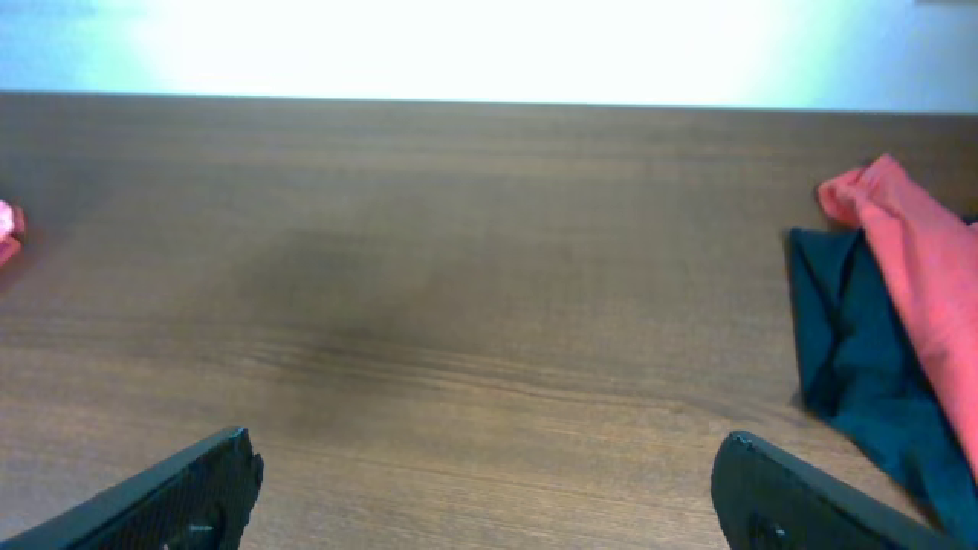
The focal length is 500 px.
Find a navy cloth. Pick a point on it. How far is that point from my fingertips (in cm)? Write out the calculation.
Where the fingertips would meet: at (483, 455), depth ≈ 9.5 cm
Navy cloth: at (867, 391), depth ≈ 36.5 cm
Forward = object depth - fingertip depth = 36.5 - 9.5 = 27.0 cm
Right of the fingertips ≈ 28.5 cm
Down from the fingertips ≈ 5.3 cm
Total distance = sqrt(forward^2 + right^2 + down^2) = sqrt(27.0^2 + 28.5^2 + 5.3^2) = 39.6 cm
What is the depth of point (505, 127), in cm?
64.1
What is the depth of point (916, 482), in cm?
34.4
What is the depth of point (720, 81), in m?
0.613
